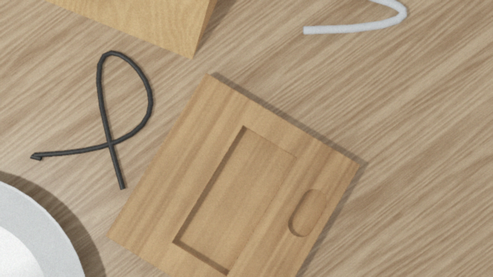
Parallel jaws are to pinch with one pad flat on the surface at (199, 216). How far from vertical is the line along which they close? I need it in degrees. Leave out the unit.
0
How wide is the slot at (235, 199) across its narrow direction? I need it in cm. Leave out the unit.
4
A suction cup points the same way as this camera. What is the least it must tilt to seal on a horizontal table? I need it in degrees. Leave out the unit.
5
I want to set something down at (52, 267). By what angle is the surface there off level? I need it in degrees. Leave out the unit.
20
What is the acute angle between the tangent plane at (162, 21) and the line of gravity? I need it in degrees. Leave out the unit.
52
